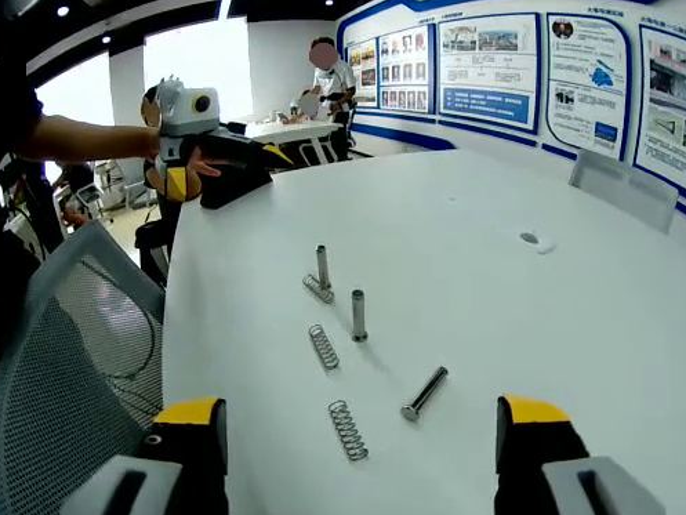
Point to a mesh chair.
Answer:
(55, 380)

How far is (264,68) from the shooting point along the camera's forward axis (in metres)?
3.728

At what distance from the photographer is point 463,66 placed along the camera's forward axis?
7.033ft

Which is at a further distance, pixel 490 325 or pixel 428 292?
pixel 428 292

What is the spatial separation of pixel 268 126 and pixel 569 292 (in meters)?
3.062

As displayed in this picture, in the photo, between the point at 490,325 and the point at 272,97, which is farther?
the point at 272,97

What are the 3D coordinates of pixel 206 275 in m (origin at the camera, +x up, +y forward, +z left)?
(-0.027, 0.417, 0.212)

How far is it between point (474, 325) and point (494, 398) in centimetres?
9.7

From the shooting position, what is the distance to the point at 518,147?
197.1 centimetres

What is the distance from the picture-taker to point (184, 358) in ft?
0.905

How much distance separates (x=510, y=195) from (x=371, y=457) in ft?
2.291

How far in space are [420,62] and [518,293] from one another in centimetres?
322.0

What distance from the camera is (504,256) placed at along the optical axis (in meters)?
0.411

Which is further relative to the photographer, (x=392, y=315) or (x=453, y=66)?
(x=453, y=66)

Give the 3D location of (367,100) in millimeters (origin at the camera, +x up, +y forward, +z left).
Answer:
(2286, 3784, -328)

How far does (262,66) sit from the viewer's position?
146.08 inches

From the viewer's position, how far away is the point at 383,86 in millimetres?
3351

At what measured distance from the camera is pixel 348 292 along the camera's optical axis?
0.364 metres
